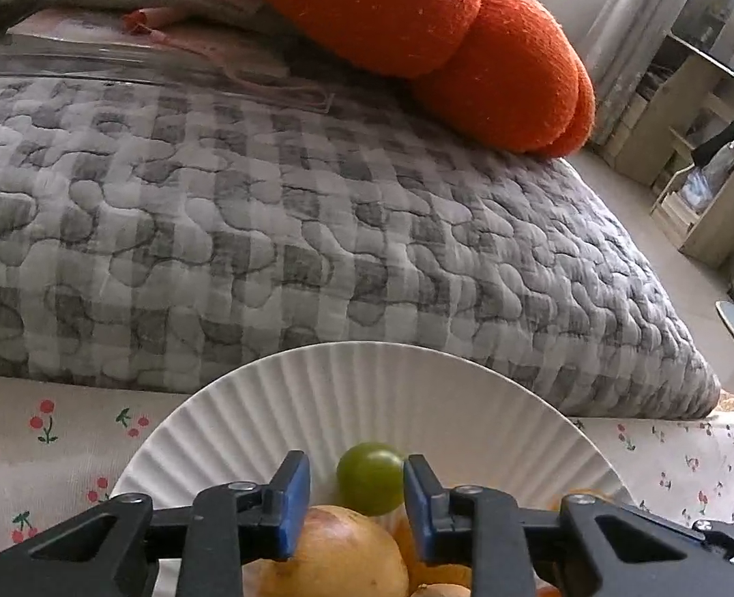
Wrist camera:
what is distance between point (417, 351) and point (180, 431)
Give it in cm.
About 10.0 centimetres.

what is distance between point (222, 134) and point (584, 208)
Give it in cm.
About 24.3 centimetres.

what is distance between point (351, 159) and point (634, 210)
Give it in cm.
About 187.0 centimetres.

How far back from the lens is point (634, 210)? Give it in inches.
The camera is 70.0 inches from point (634, 210).

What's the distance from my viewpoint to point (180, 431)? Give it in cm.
Estimated at 14.9 centimetres.

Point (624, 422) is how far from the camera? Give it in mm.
It's 280 millimetres away.

